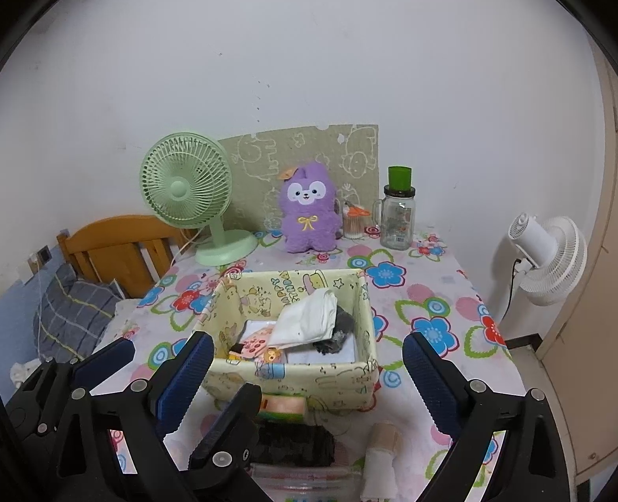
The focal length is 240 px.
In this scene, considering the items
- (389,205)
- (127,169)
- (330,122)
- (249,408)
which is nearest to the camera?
(249,408)

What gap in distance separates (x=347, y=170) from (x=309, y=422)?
567mm

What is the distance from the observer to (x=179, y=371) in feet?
0.24

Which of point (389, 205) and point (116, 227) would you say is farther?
point (116, 227)

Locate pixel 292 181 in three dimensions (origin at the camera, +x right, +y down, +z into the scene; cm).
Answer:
(-4.1, -17.1, 57.8)

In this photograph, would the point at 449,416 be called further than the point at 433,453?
No

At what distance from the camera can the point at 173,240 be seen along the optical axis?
0.75 m

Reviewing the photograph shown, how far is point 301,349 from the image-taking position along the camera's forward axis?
1.033ft

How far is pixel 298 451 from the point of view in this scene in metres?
0.17

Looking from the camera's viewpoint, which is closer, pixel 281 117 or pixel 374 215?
pixel 281 117

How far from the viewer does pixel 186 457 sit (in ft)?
0.58

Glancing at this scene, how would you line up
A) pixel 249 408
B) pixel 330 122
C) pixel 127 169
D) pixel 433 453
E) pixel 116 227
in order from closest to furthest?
1. pixel 249 408
2. pixel 433 453
3. pixel 330 122
4. pixel 127 169
5. pixel 116 227

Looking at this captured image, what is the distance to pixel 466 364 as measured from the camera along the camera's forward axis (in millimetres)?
257

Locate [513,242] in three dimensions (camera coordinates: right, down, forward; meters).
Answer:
(0.578, -0.036, 0.506)

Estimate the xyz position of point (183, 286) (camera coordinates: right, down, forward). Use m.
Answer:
(-0.286, 0.077, 0.497)

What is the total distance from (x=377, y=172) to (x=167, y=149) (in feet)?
1.65

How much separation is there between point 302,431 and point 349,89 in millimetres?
670

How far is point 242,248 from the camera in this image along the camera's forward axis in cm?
59.2

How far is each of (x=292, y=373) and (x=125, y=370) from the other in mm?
324

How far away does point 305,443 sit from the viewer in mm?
181

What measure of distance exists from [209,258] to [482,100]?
86.0 centimetres

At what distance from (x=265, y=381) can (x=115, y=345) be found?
14.1cm

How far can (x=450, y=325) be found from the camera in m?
0.33
